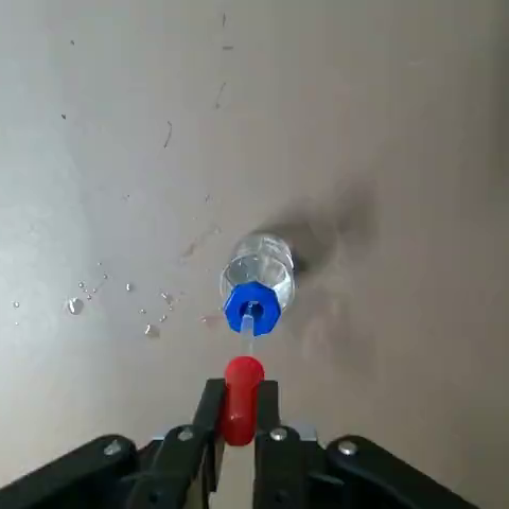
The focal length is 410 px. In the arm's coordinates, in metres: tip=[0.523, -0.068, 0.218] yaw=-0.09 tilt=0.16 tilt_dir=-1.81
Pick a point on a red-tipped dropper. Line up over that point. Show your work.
Red-tipped dropper: pixel (241, 399)
Where the gripper would land: (257, 295)
Offset right in the picture: about 0.001 m
Offset up in the picture: about 0.009 m (measured in the arm's xy plane; from this camera angle, the point appears below the landing spot)
Picture right, in the arm's axes = (cos(yaw), sin(yaw)) = (cos(-0.09), sin(-0.09)) = (0.996, -0.090)
Picture up, in the arm's axes = (-sin(yaw), cos(yaw)) = (0.090, 0.996)
Move = offset right * picture right + offset up * picture up = 0.001 * (0.996, -0.090) + 0.009 * (0.090, 0.996) = (0.002, 0.009) m
Goal = tip + move = (0.523, -0.068) + (0.002, 0.009) = (0.525, -0.059) m
Length of the move = sqrt(0.002^2 + 0.009^2) = 0.009 m
Lined up before the move (within 0.02 m)? 0.009 < 0.02, so yes
